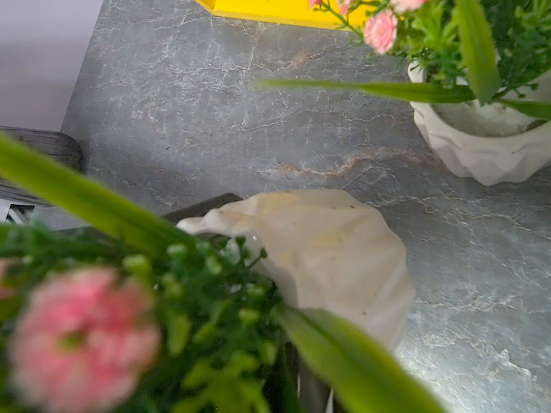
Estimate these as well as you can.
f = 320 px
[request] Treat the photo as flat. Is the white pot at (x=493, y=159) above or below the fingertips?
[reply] above
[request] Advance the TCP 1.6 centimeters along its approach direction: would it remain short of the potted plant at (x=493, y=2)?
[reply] yes
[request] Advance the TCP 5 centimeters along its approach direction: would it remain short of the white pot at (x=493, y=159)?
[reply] yes
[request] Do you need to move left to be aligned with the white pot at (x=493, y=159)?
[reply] no
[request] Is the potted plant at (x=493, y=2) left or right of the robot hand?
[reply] right
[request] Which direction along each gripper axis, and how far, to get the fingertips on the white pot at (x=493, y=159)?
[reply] right by 9.2 centimeters, up by 2.2 centimeters and forward by 9.0 centimeters
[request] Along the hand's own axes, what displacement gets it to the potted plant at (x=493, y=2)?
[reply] right by 4.9 centimeters, up by 8.8 centimeters and forward by 3.7 centimeters
